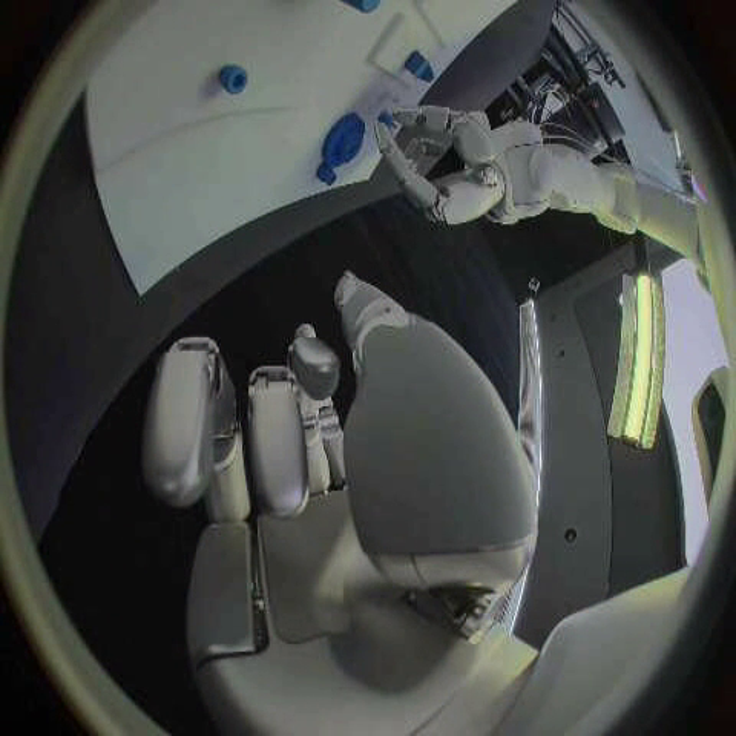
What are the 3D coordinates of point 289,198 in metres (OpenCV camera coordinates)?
(-0.091, -0.167, 0.212)

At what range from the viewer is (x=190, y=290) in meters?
0.181

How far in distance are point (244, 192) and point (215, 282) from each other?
113 mm

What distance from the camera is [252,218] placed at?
0.186 meters

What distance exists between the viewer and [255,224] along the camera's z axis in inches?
8.30

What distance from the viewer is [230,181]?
12.6 centimetres

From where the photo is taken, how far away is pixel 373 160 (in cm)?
28.6

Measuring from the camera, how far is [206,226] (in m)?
0.138

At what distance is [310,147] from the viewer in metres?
0.167

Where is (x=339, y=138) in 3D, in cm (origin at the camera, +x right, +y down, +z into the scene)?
(-2.5, -20.3, 17.3)

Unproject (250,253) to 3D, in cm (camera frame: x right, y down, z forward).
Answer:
(-15.5, -12.7, 24.5)

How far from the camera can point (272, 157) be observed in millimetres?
141

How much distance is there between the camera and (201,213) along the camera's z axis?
12.4 cm
